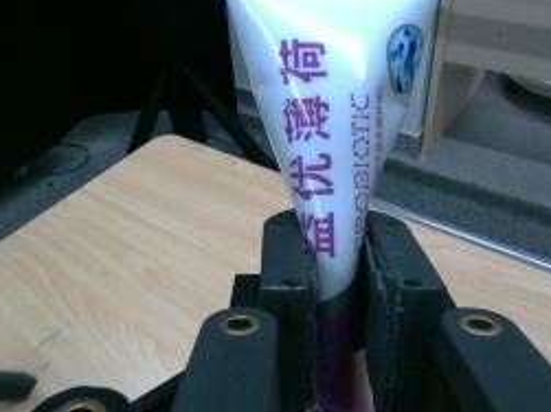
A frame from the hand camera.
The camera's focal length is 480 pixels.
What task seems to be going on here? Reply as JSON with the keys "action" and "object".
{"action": "gripping", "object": "tube"}
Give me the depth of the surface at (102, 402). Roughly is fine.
6 cm
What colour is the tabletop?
The tabletop is a light wood colour.
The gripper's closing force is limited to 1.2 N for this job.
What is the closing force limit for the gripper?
1.2 N
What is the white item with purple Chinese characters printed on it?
It is a tube that looks like toothpaste.
